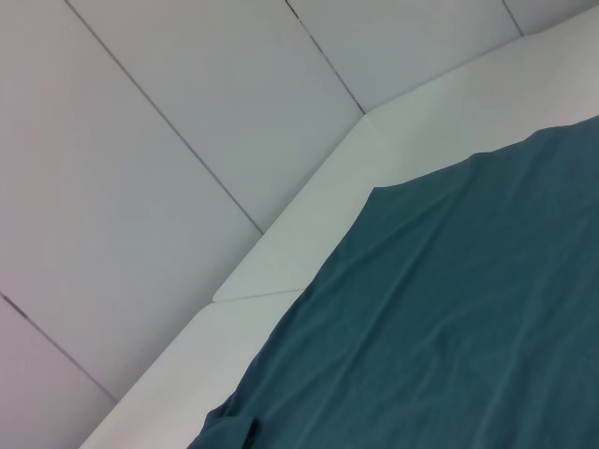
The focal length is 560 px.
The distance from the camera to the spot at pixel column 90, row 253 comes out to 37.8 inches.
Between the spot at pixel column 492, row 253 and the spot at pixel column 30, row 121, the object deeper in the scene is the spot at pixel column 30, row 121.
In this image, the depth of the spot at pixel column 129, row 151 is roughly 39.1 inches.
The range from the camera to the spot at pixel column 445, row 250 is 23.1 inches.
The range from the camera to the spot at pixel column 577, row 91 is 26.8 inches.
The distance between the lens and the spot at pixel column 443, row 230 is 24.6 inches.
